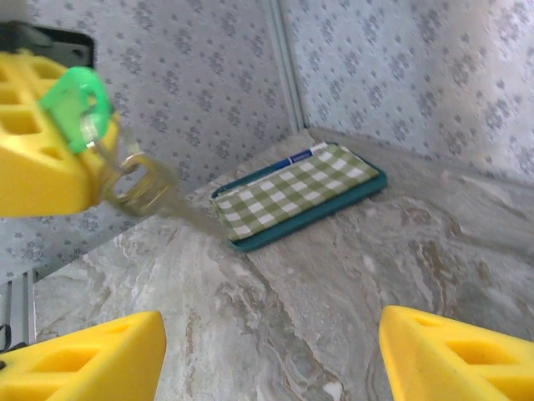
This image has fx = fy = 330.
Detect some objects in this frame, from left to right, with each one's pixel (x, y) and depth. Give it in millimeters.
1. green checkered cloth: [244, 211]; 621 mm
2. blue and white pen: [309, 152]; 724 mm
3. teal tray: [360, 192]; 577 mm

